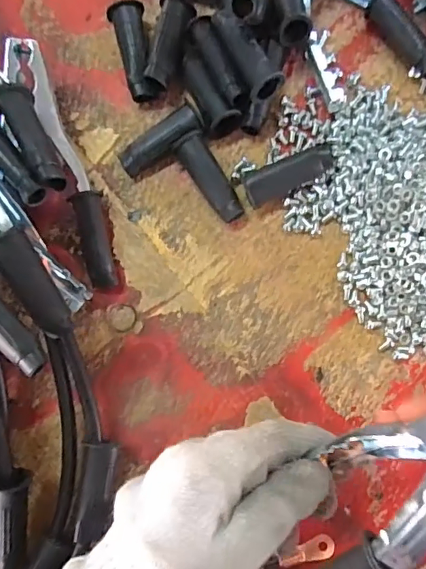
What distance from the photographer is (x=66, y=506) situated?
0.309 meters

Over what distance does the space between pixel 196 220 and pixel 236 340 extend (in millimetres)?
86

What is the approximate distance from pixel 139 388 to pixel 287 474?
0.138m

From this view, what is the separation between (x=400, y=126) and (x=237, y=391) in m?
0.211

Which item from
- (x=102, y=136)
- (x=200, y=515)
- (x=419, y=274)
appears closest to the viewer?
(x=200, y=515)

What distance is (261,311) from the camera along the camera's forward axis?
0.336 m

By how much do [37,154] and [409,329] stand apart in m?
0.251

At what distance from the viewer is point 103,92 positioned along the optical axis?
364 mm

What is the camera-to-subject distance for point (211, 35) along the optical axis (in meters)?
0.342

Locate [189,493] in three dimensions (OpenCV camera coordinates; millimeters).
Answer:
(-10, 92, 211)

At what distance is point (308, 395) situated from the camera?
1.066 ft

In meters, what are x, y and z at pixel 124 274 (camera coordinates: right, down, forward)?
(-0.059, -0.006, 0.343)

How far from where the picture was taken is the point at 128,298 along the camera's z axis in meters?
0.342

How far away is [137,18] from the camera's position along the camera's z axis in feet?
1.163

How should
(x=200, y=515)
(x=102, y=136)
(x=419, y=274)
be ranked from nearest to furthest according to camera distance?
(x=200, y=515)
(x=419, y=274)
(x=102, y=136)

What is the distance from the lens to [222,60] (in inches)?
13.24

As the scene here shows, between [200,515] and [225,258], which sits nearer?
[200,515]

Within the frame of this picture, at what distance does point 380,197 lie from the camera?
0.329 m

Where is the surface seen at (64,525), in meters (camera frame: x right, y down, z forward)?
(-0.093, 0.151, 0.306)

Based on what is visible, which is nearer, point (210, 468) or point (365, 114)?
point (210, 468)

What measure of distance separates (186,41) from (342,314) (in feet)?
0.697

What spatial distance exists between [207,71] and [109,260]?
14.1cm

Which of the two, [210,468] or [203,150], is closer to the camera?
[210,468]
